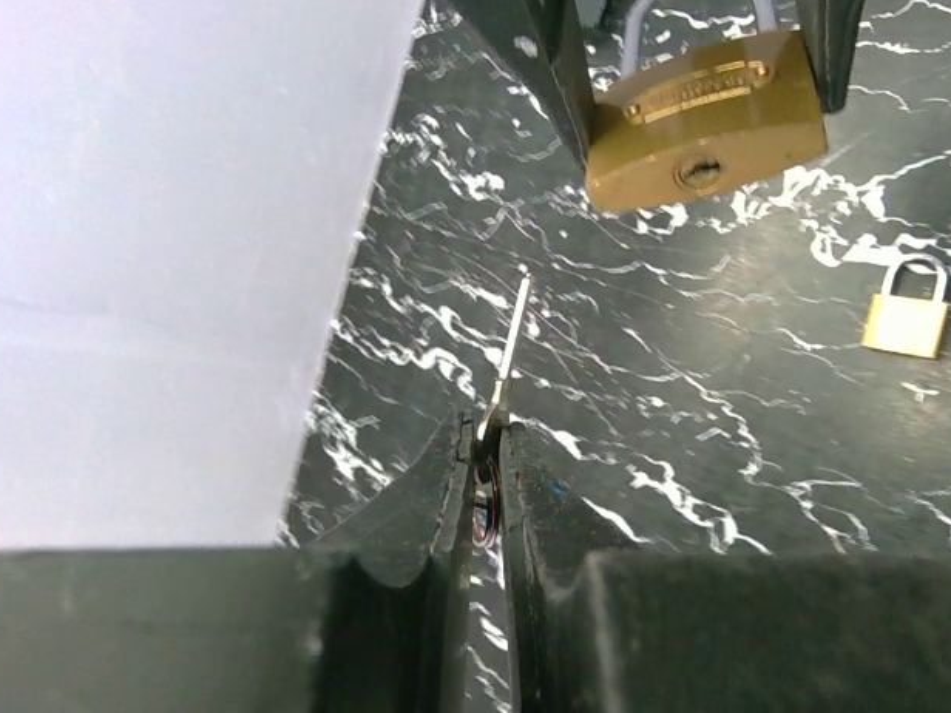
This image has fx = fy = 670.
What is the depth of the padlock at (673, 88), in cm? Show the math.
Physical size: about 5.4 cm
Opposite edges: (596, 105), (807, 61)
Size in pixels = sqrt((807 - 596)^2 + (105 - 61)^2) = 216 px
Distance = focal length * physical size / size in pixels = 670 * 5.4 / 216 = 16.8 cm
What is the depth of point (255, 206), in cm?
67.2
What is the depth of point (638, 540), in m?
0.477
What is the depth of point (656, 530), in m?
0.467
